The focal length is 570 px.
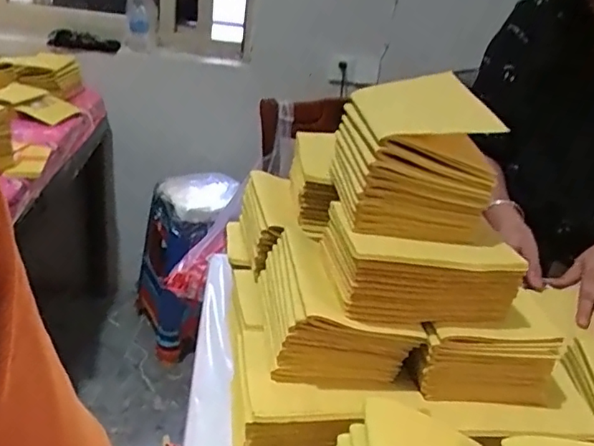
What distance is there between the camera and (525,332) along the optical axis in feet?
1.706

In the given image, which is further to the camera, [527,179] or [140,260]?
[140,260]

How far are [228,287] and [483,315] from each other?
37.1 centimetres

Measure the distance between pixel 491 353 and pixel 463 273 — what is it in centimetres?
8.4

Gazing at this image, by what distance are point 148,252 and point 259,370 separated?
168.0cm

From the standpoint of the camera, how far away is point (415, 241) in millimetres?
517

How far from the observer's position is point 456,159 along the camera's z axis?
1.604ft

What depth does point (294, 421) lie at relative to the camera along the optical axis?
481 mm

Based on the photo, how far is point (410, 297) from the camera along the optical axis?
1.659ft

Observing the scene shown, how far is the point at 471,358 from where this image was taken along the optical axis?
0.521 m

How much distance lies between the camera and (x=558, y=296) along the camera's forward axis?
766mm

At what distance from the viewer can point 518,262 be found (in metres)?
0.505

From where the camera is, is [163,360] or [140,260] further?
[140,260]

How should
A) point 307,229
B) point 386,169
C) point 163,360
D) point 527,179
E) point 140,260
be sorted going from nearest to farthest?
point 386,169, point 307,229, point 527,179, point 163,360, point 140,260

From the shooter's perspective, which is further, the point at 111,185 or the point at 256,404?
the point at 111,185

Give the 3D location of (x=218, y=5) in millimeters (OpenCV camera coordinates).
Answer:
(-294, -820, 2142)

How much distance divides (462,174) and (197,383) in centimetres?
35.4

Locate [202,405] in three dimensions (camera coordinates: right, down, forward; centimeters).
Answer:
(-9.8, 18.8, 58.7)

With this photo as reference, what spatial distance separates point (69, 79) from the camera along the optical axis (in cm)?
190.3

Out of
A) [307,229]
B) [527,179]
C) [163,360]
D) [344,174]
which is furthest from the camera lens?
[163,360]

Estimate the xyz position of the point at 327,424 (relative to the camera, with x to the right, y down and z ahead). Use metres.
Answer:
(0.026, 0.171, 0.483)

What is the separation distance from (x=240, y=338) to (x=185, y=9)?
163.4 cm

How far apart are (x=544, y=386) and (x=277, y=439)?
25.4cm
